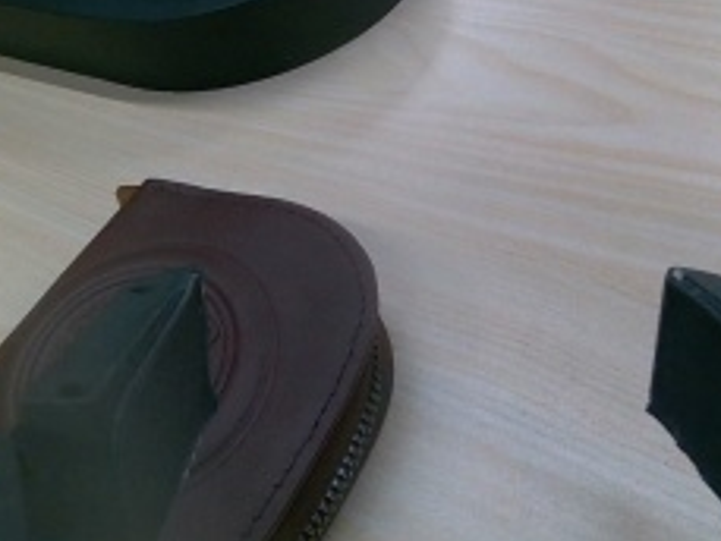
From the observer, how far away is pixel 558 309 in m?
0.163

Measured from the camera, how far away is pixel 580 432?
0.478 feet

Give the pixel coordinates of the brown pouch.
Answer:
(221, 363)

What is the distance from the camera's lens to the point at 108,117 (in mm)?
241

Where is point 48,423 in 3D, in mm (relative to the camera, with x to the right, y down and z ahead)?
(-30, 15, 66)

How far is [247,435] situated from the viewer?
0.436 ft

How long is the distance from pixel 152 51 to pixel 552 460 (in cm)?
17.8

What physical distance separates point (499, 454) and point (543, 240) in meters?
0.057

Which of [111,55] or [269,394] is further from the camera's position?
[111,55]

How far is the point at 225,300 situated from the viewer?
151mm

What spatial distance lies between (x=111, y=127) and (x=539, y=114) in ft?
0.472

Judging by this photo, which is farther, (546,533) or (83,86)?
(83,86)

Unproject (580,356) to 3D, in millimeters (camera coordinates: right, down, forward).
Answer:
(50, 20, 155)

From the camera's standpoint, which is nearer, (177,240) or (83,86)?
(177,240)

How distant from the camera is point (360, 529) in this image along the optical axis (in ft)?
0.472

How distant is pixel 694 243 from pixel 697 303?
0.089 m

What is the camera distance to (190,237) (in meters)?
0.166

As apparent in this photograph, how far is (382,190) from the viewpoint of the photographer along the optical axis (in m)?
0.195
